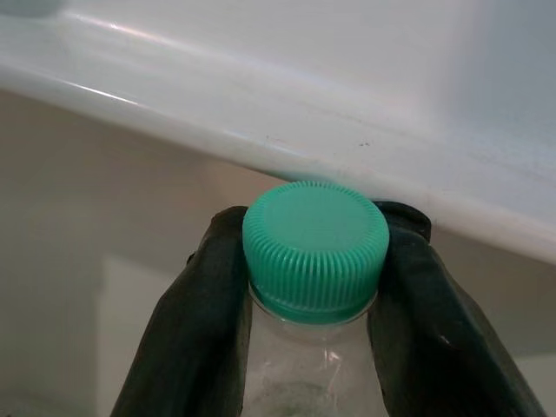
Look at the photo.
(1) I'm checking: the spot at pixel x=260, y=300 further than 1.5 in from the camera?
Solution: Yes
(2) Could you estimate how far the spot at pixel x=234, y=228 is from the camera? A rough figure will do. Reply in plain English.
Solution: Along the camera's viewing axis, the spot at pixel x=234, y=228 is 3 in out.
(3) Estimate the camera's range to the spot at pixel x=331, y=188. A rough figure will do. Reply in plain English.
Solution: As far as I can tell, the spot at pixel x=331, y=188 is 3 in from the camera.
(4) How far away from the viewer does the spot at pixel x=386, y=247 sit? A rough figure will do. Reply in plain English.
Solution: Along the camera's viewing axis, the spot at pixel x=386, y=247 is 3 in out.
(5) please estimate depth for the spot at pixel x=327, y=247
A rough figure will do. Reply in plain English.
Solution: The spot at pixel x=327, y=247 has a depth from the camera of 3 in.
